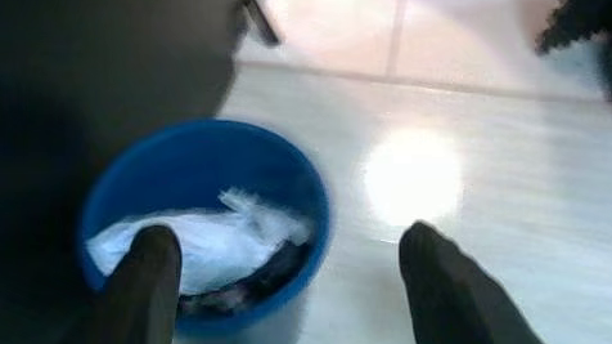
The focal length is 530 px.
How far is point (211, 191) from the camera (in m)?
0.745
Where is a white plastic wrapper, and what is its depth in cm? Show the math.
Position in the image: (225, 244)
Endpoints: (192, 211), (214, 289)
Apparent size = sqrt((214 - 192)**2 + (289 - 211)**2) = 81 px
Real size ~ 9.6 cm
Distance = focal length * real size / apparent size = 530 * 9.6 / 81 = 62.8 cm
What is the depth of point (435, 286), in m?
0.086
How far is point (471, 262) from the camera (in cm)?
9.2
